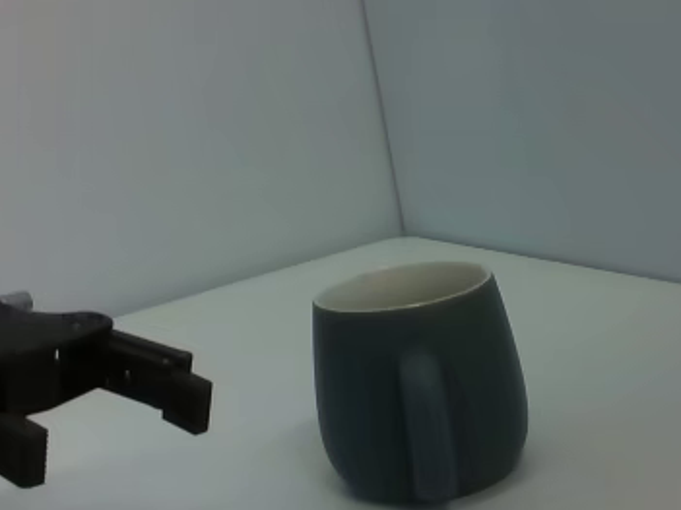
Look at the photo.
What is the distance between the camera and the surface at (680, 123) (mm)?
Around 715 millimetres.
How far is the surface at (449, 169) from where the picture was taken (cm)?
Around 96.0 centimetres.
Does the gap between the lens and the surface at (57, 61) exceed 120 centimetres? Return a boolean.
False
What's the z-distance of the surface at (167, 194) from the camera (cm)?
Around 95.7 centimetres.
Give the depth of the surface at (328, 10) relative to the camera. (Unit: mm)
Around 1002 millimetres.
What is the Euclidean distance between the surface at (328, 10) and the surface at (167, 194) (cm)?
Around 21.0 centimetres.
